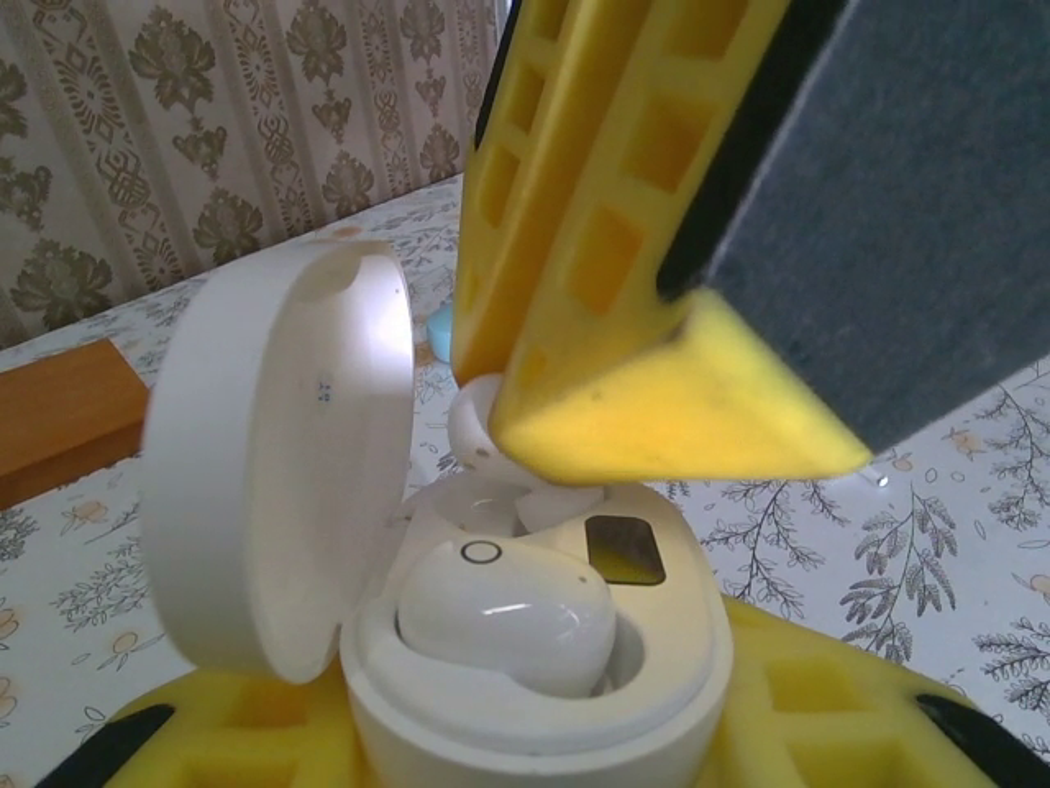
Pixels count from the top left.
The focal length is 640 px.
Query: Compared with the spot now at the image centre, does the lid slip out of the picture earlier or later when the camera turns right?
(A) earlier
(B) later
Result: A
Query: If the seated earbud at column 522, row 611 and the lid swapped places, which one would move leftward in the picture, the seated earbud at column 522, row 611 or the lid?
(A) the lid
(B) the seated earbud
Result: B
Query: Working up from the photo's lower edge, would the lid be met later than the seated earbud at column 522, row 611?
(A) no
(B) yes
Result: B
